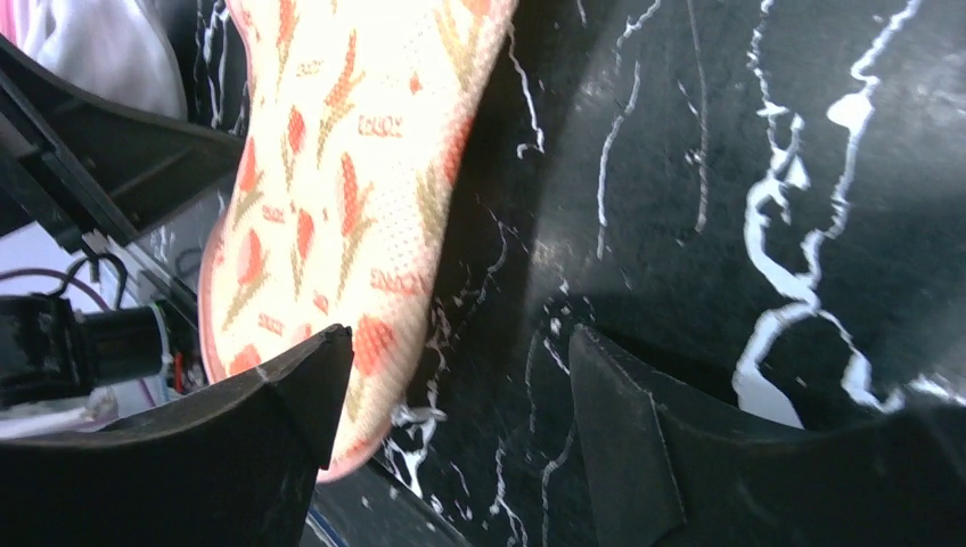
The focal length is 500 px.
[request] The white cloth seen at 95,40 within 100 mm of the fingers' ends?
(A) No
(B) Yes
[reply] A
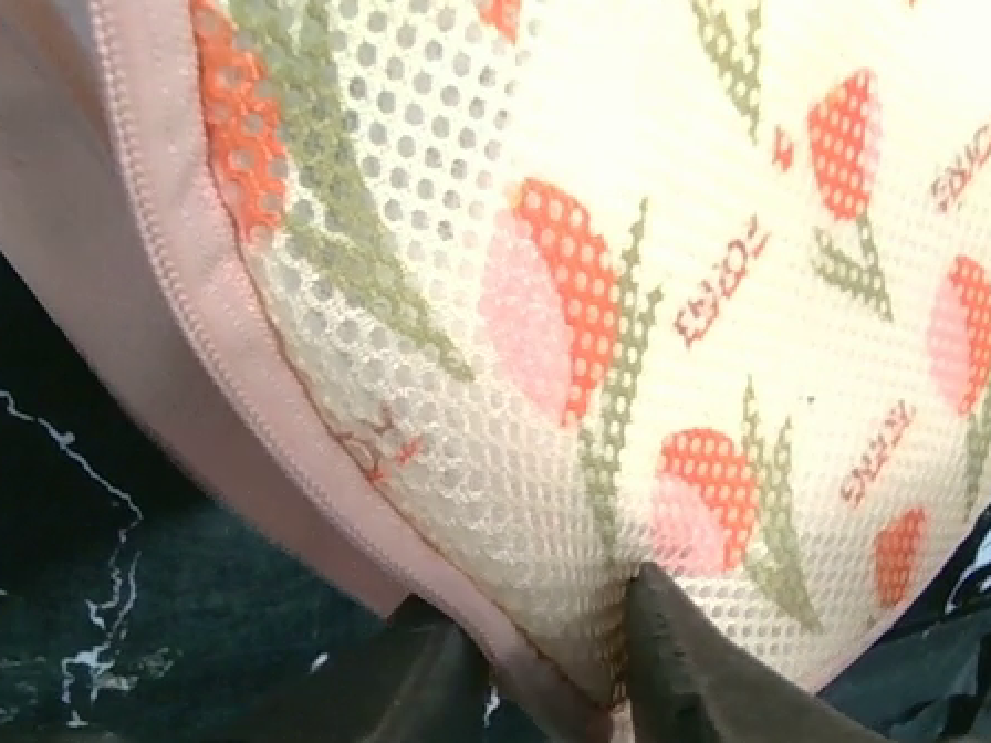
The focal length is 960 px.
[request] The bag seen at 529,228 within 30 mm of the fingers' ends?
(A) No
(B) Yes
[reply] A
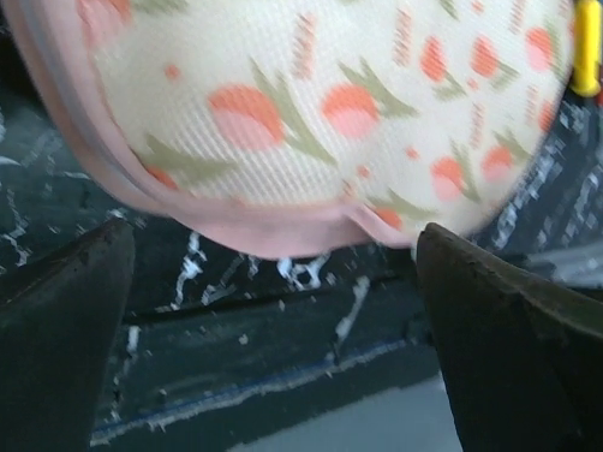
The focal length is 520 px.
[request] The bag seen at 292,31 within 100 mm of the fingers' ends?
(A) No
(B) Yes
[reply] B
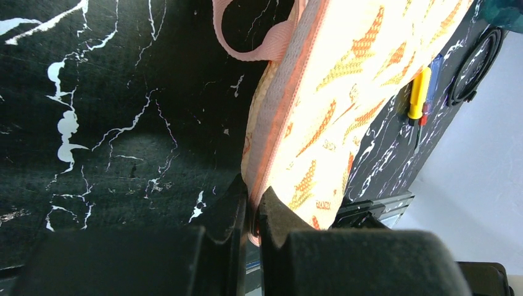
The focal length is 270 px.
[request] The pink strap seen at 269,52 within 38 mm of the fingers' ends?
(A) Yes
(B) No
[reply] B
